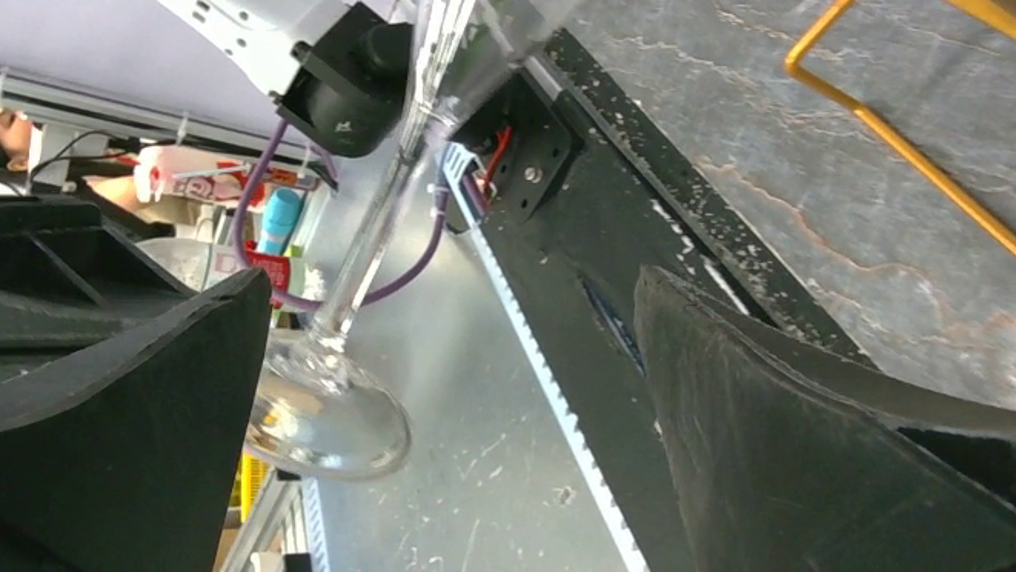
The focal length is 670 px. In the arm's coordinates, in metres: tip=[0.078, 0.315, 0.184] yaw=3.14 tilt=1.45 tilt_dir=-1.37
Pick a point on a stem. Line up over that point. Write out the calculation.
Stem: pixel (424, 134)
Going straight down, the gripper lands at: (884, 363)
Error right in the picture ≈ -0.005 m
Error up in the picture ≈ 0.040 m
Picture right, in the arm's axes = (cos(yaw), sin(yaw)) = (cos(3.14), sin(3.14)) = (-1.000, 0.002)
Picture up, in the arm's axes = (-sin(yaw), cos(yaw)) = (-0.002, -1.000)
Move = error right * picture right + error up * picture up = -0.005 * (-1.000, 0.002) + 0.040 * (-0.002, -1.000) = (0.005, -0.040) m
Target = tip + move = (0.078, 0.315) + (0.005, -0.040) = (0.083, 0.275) m
Distance to move = sqrt(0.005^2 + (-0.040)^2) = 0.040 m
Already lined up (within 0.02 m)? 0.040 >= 0.02, so no
